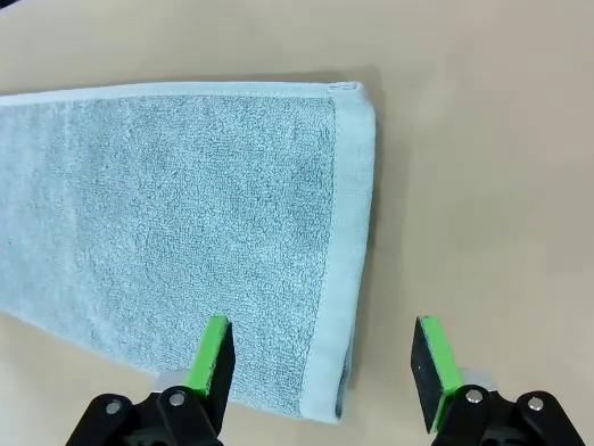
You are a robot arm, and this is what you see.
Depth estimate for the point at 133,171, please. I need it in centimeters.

22.9 centimeters.

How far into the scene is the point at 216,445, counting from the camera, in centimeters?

8.1 centimeters.

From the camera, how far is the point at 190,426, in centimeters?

8.7 centimeters.

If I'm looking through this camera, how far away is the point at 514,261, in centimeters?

17.8 centimeters.

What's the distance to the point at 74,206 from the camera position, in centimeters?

24.9 centimeters.

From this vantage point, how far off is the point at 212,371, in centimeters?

11.3 centimeters.

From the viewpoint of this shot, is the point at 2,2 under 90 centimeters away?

Nope.

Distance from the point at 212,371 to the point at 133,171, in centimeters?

15.5 centimeters.

